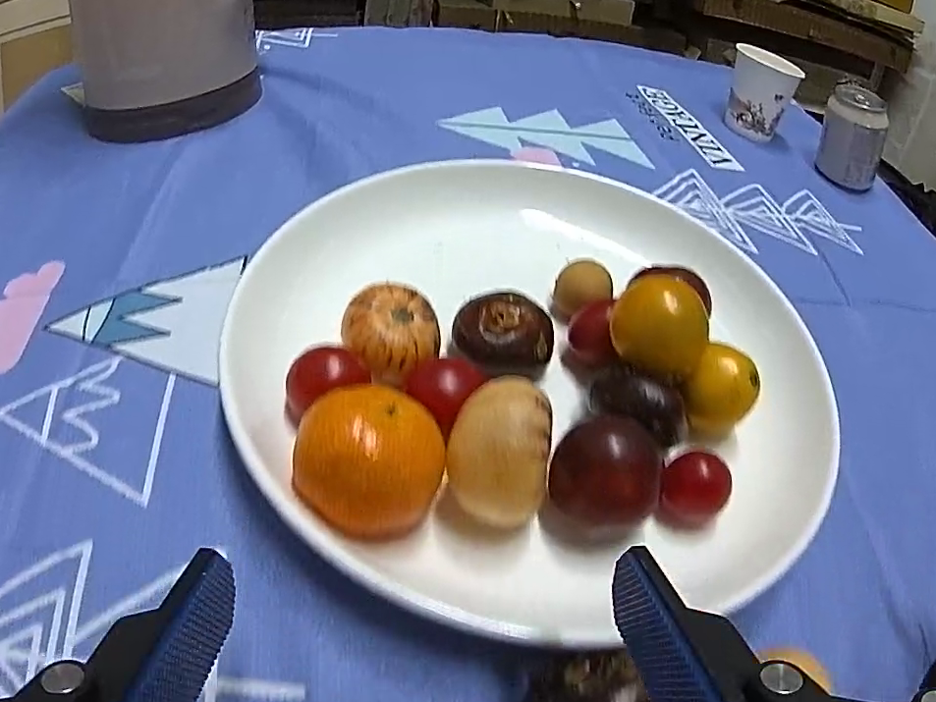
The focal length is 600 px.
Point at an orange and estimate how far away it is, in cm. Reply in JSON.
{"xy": [370, 449], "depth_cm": 17.3}
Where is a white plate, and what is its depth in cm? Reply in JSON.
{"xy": [458, 232], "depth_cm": 31.2}
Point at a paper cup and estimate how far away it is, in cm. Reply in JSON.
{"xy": [763, 77], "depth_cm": 43.9}
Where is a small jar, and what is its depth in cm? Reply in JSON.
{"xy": [855, 125], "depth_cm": 40.0}
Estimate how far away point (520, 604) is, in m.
0.182
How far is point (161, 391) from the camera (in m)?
0.245
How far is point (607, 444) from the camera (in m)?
0.185
